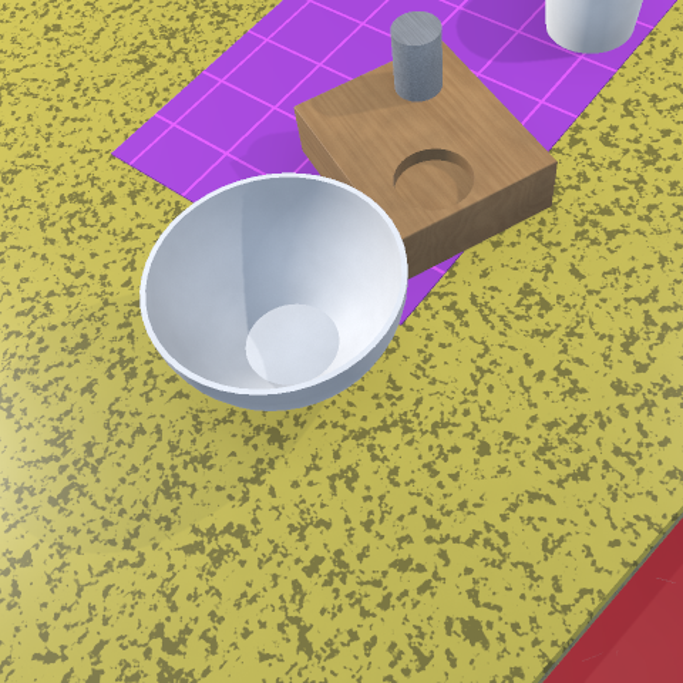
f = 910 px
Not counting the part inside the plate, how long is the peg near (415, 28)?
4.6 cm
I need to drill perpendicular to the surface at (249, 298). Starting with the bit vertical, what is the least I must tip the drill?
42°
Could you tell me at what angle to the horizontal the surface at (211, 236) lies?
70°
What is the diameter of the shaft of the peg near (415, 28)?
3.2 cm
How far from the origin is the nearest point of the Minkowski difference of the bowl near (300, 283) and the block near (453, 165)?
1.1 cm
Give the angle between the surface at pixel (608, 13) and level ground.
86°
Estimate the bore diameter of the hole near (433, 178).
4.9 cm
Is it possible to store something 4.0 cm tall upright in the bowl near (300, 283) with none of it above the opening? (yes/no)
yes
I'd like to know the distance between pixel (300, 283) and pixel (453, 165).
12.1 cm
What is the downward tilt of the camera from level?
58°
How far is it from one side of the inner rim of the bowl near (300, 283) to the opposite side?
14.0 cm
